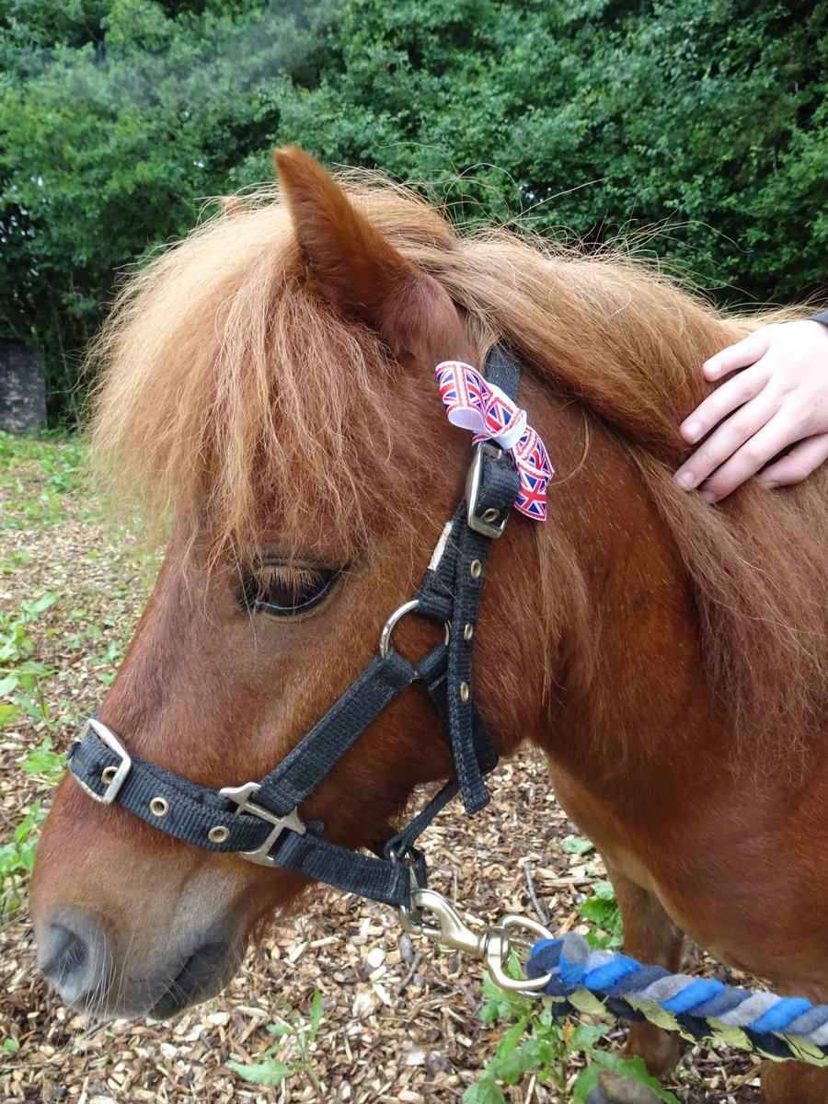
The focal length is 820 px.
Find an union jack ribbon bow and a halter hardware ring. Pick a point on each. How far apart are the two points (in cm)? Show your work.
Union jack ribbon bow: at (498, 429), depth: about 40.2 cm
Halter hardware ring: at (261, 815), depth: about 39.9 cm
Gap across the image: about 22.0 cm
Depth gap = 40.2 - 39.9 = 0.3 cm
Total distance = sqrt(gap across the image^2 + depth gap^2) = sqrt(22.0^2 + 0.3^2) = 22.0 cm
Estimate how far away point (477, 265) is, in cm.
45.3
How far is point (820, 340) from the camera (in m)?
0.472
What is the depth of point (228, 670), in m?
0.390
